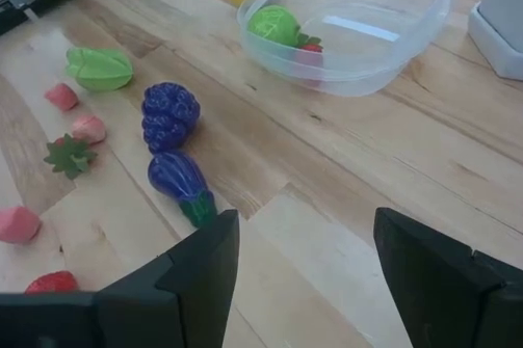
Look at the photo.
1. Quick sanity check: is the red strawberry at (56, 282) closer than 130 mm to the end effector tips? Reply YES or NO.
NO
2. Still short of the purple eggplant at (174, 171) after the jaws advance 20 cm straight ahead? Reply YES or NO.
NO
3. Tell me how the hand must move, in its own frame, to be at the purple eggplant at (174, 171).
8.6 cm to the left, then 3.9 cm down, then 13.7 cm forward
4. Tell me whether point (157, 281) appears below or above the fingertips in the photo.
below
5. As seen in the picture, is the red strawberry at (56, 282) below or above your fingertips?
below
